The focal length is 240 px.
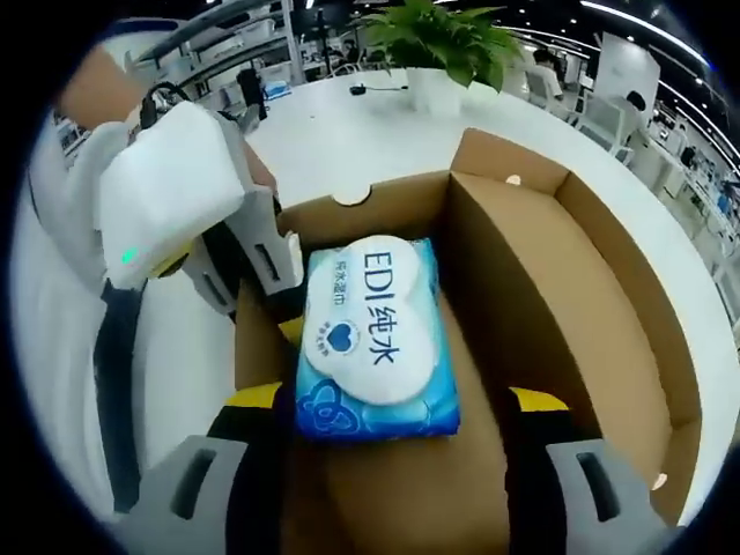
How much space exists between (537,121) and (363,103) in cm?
52.1

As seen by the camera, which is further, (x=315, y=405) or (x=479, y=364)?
(x=479, y=364)

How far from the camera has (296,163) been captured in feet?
1.228

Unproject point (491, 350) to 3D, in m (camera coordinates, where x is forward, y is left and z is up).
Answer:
(0.158, -0.075, -0.049)

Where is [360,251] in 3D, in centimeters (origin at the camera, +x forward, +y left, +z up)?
(16.5, 1.8, 2.1)

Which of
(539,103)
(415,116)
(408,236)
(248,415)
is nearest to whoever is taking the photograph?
(248,415)

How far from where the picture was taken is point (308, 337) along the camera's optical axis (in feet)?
0.439

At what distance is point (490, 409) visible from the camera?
0.497 feet

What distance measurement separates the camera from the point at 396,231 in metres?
0.197

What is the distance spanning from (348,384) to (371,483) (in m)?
0.088

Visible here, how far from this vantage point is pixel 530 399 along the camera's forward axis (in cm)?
8.6

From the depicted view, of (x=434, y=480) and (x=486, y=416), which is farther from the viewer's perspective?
(x=486, y=416)

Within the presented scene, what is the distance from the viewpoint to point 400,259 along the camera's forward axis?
15.9cm

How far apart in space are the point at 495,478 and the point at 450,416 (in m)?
0.082

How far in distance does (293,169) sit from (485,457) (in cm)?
45.5

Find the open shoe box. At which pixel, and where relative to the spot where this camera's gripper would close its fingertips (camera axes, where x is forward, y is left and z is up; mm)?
[544, 289], offset (-20, -70, 51)

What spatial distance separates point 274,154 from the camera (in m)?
0.417

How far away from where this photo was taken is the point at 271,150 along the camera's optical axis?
17.03 inches
